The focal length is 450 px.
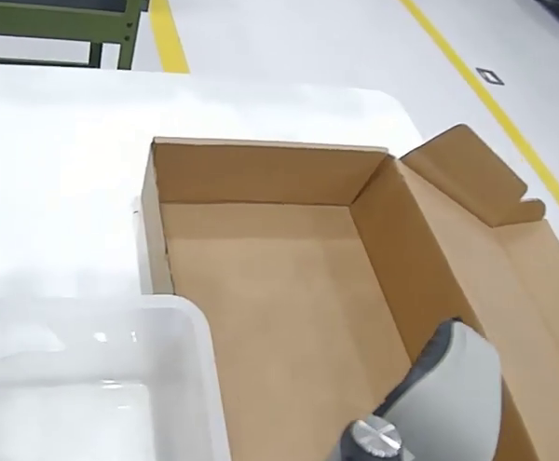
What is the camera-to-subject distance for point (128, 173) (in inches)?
15.93

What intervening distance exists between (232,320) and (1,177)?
0.236 m

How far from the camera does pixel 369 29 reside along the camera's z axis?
2295 millimetres

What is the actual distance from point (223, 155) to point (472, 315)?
0.717ft

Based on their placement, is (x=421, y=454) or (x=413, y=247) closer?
(x=421, y=454)

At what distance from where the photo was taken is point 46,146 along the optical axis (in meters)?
0.389

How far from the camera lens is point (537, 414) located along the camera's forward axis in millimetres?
326

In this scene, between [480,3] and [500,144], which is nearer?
[500,144]

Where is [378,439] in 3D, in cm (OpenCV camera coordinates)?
(1.9, 4.0, 8.7)

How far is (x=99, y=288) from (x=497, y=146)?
2003 millimetres

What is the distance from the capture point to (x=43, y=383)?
0.257 metres

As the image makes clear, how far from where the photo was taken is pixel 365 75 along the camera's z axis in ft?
6.591

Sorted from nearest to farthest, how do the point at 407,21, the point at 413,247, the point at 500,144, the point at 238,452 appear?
the point at 238,452 < the point at 413,247 < the point at 500,144 < the point at 407,21

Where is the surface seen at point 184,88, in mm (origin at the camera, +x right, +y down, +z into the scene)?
(-106, -157, 505)

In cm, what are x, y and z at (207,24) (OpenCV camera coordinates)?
(-28.7, -79.8, 183.5)

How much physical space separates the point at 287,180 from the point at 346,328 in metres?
0.138

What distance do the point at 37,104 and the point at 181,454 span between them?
365 mm

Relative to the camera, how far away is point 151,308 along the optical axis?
22.3cm

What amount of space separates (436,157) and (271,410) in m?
0.273

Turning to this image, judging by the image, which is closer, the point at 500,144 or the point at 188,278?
the point at 188,278

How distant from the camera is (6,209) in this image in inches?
13.16

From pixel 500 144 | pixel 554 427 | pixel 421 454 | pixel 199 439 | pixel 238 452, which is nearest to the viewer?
pixel 421 454

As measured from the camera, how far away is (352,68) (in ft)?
6.595
